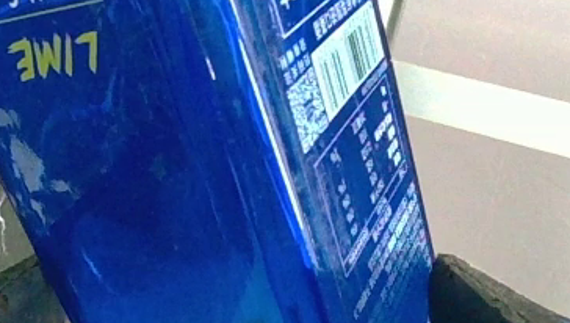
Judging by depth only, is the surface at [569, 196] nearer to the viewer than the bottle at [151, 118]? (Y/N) N
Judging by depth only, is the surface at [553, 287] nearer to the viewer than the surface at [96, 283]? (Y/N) N
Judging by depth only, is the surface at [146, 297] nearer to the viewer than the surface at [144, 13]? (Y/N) N
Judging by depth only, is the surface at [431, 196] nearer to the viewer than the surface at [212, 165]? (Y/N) N
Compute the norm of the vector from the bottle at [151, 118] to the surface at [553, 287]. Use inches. roughly 21.0 inches
